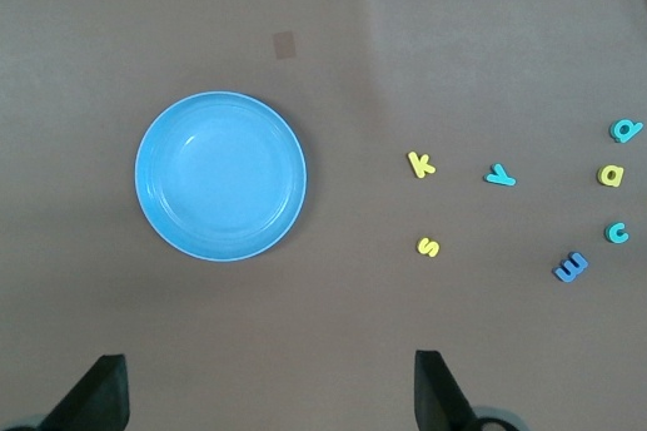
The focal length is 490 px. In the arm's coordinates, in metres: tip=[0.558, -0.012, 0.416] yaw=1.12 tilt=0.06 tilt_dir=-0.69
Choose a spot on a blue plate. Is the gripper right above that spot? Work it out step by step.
Blue plate: at (220, 166)
Going straight down, the gripper lands at: (300, 182)
Gap right in the picture ≈ -0.094 m
Gap up in the picture ≈ 0.020 m
Picture right, in the arm's axes = (cos(yaw), sin(yaw)) = (cos(1.12), sin(1.12)) = (0.436, 0.900)
Picture up, in the arm's axes = (-sin(yaw), cos(yaw)) = (-0.900, 0.436)
Move = gap right × picture right + gap up × picture up = -0.094 × (0.436, 0.900) + 0.020 × (-0.900, 0.436) = (-0.059, -0.076) m
Goal = tip + move = (0.558, -0.012) + (-0.059, -0.076) = (0.499, -0.088) m
Length of the move = √((-0.059)² + (-0.076)²) = 0.096 m
Lined up (within 0.02 m)? 0.096 ≥ 0.02, so no
